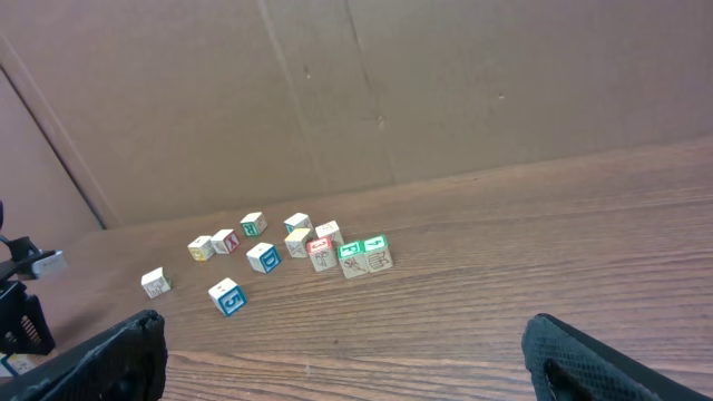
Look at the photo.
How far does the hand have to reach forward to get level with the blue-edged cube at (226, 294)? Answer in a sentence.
The forward offset of the blue-edged cube at (226, 294) from the gripper's fingertips along the gripper's pointing direction is 11.0 inches.
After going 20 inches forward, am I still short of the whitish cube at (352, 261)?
nope
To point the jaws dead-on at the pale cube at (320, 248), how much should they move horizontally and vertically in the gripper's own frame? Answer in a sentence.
To center the pale cube at (320, 248) on the tool axis, the gripper moves 1.8 inches left and 7.1 inches down.
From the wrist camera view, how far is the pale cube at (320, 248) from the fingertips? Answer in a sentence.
The gap between the jaw tips and the pale cube at (320, 248) is about 14.7 inches.
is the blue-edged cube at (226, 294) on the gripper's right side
nope
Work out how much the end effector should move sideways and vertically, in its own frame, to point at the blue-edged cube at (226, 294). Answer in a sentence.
The sideways and vertical offset from the gripper's axis to the blue-edged cube at (226, 294) is 6.2 inches left and 8.6 inches down.
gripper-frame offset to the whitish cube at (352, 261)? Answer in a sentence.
The fingertips will meet the whitish cube at (352, 261) after a gripper-frame move of 0.1 inches left, 7.0 inches down and 11.5 inches forward.
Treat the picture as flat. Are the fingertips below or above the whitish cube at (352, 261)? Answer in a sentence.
In the picture, the fingertips are below the whitish cube at (352, 261).
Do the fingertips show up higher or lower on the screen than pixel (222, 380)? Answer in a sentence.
In the 2D image, the fingertips appear higher than pixel (222, 380).
